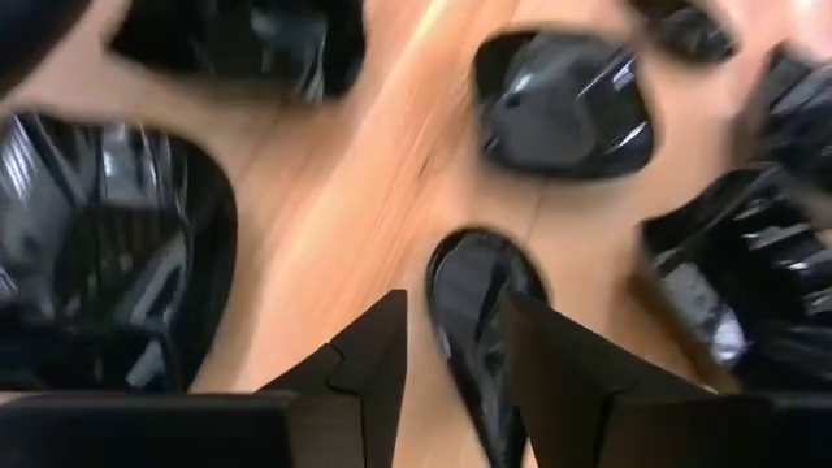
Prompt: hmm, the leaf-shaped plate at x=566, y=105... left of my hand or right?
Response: The side of the gripper that the leaf-shaped plate at x=566, y=105 is on is the right.

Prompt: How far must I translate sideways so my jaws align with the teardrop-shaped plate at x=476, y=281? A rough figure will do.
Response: I need to move sideways to line up with the teardrop-shaped plate at x=476, y=281, and the move is 11 millimeters right.

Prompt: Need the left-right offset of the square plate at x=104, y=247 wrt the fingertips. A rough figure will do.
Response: Centering the tool tip on the square plate at x=104, y=247 calls for a sideways translation of 104 millimeters left.

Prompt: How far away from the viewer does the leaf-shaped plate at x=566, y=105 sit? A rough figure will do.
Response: Seen from the camera, the leaf-shaped plate at x=566, y=105 lies at a depth of 186 millimeters.

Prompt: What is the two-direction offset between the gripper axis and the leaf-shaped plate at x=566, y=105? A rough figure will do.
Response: To line the gripper up with the leaf-shaped plate at x=566, y=105 in its own frame, it should move 55 millimeters right and 47 millimeters up.

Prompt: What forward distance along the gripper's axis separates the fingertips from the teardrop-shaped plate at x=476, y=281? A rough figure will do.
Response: Counting only the direction the gripper points, the teardrop-shaped plate at x=476, y=281 is ahead of the jaw tips by 43 millimeters.

